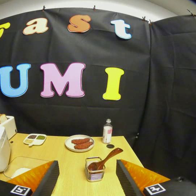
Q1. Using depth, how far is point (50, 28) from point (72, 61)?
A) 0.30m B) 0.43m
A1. B) 0.43m

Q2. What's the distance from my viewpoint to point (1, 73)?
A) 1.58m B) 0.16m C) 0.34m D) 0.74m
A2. D) 0.74m

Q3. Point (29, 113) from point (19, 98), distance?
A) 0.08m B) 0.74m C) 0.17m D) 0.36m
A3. C) 0.17m

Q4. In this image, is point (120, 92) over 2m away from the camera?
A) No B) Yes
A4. A) No

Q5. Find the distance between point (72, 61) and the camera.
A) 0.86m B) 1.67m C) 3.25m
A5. A) 0.86m

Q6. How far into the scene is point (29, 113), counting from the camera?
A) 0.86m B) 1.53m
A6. A) 0.86m

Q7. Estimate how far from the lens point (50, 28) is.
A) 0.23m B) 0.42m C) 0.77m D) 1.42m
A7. C) 0.77m

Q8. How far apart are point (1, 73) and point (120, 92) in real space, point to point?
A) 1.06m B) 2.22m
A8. A) 1.06m

